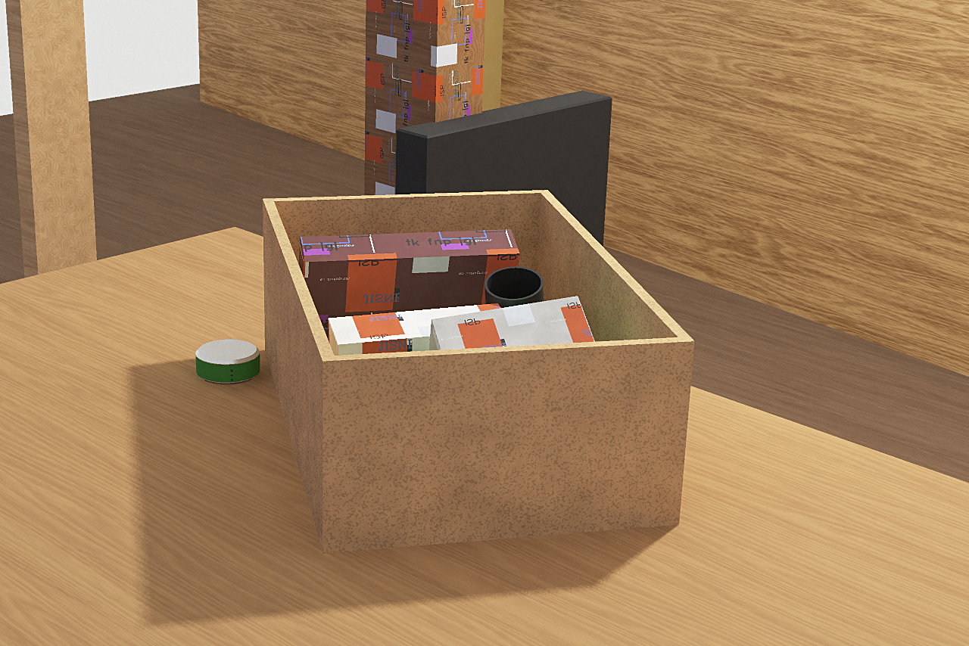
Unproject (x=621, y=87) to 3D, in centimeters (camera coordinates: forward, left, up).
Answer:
(506.9, -42.9, 74.0)

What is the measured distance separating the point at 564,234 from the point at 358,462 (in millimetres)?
585

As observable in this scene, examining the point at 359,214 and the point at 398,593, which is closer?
the point at 398,593

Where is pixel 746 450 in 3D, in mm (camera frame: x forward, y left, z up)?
(1999, -325, -158)

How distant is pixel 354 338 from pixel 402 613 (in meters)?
0.376

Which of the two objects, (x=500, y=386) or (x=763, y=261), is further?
(x=763, y=261)

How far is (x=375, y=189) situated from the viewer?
3.468 meters

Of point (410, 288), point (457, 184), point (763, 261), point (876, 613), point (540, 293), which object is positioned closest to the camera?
point (876, 613)

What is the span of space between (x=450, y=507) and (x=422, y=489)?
0.039 m

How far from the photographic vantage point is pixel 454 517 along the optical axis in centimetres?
173.8

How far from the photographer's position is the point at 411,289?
6.858 feet

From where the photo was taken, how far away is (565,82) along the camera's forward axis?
206.96 inches

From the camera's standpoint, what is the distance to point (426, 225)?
7.345 feet

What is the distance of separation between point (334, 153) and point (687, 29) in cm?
191.1

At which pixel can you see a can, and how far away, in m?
(227, 361), 2.128 m

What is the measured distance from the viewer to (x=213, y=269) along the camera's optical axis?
2.584 meters

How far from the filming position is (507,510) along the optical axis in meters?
1.750

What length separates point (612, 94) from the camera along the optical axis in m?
5.103
